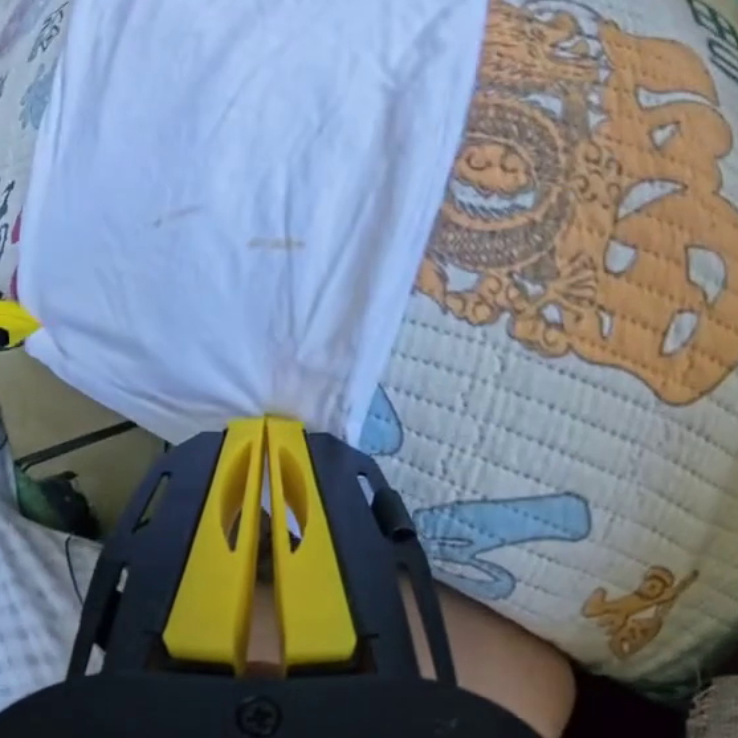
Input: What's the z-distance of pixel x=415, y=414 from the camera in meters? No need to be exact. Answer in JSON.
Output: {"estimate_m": 0.16}
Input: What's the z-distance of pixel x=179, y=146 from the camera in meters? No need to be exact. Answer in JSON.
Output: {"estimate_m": 0.17}
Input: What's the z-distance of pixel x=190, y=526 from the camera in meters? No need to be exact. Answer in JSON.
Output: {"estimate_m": 0.07}
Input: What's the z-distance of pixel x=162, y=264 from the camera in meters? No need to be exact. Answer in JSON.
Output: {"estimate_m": 0.18}
